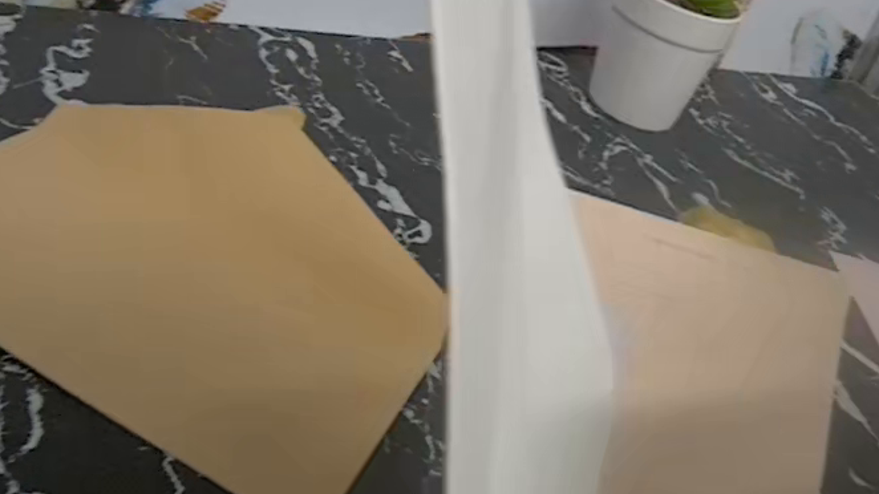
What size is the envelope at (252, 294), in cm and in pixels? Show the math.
Real size ≈ 21.3 cm
Opposite edges: (5, 140), (409, 393)
Size in the image = √((409 - 5)² + (393 - 140)²) = 477 px
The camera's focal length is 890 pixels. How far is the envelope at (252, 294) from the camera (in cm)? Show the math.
Depth = focal length × real size / size in the image = 890 × 21.3 / 477 = 39.7 cm
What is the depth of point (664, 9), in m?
0.565
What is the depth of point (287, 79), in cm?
52.7
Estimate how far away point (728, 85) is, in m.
0.737
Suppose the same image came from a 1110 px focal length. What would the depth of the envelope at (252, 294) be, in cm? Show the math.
Depth = focal length × real size / size in the image = 1110 × 21.3 / 477 = 49.6 cm
